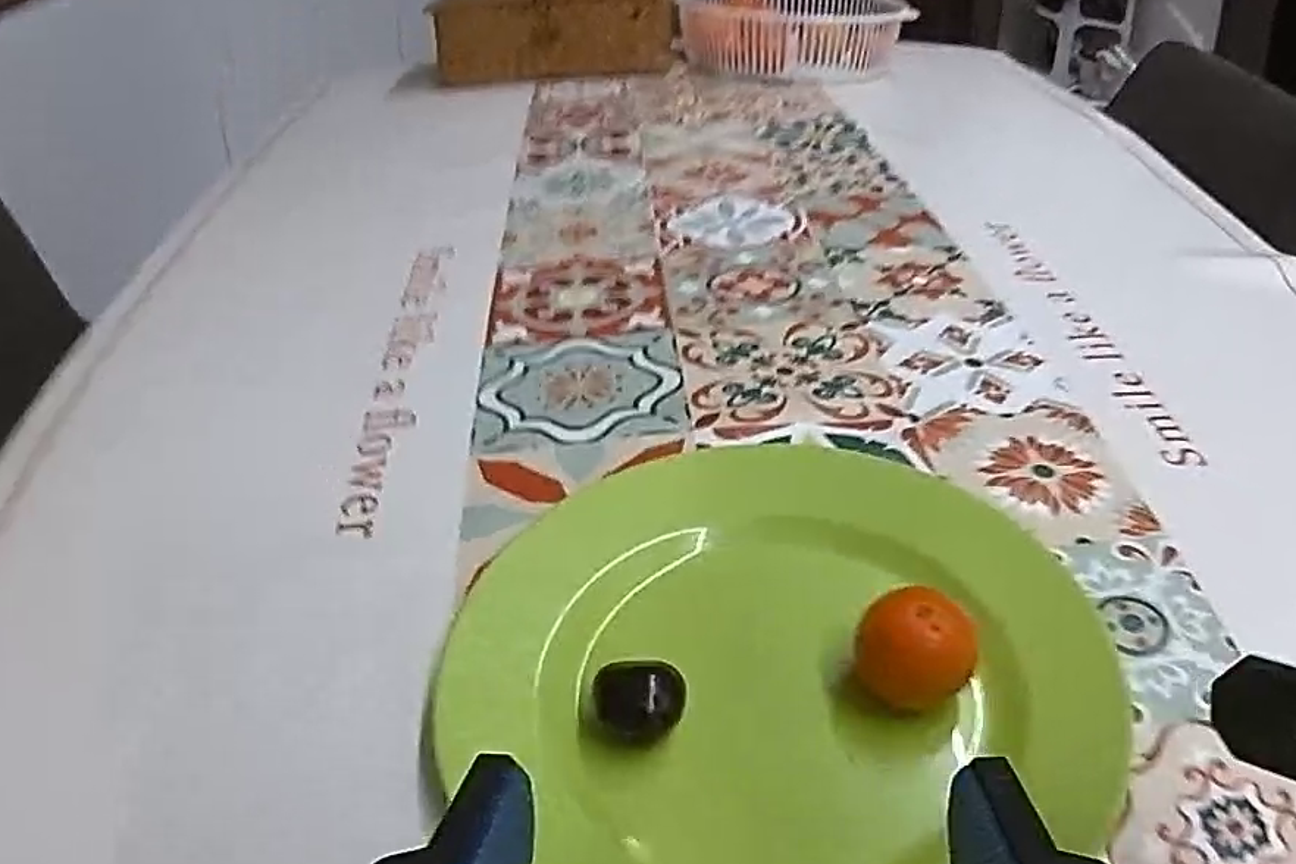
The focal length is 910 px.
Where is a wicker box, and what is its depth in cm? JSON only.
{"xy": [567, 27], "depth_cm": 81.5}
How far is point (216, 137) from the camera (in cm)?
148.9
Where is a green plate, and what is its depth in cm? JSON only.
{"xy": [763, 855], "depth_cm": 24.5}
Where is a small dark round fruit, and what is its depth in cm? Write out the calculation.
Pixel: (641, 697)
Edges: (591, 703), (685, 703)
Size in pixels = 685 - 591 = 94 px
Physical size ~ 2.8 cm
Distance from the camera = focal length * physical size / size in pixels = 910 * 2.8 / 94 = 27.1 cm
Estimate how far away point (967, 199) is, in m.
0.616
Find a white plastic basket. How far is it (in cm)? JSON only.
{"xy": [747, 27], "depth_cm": 83.2}
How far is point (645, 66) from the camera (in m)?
0.855
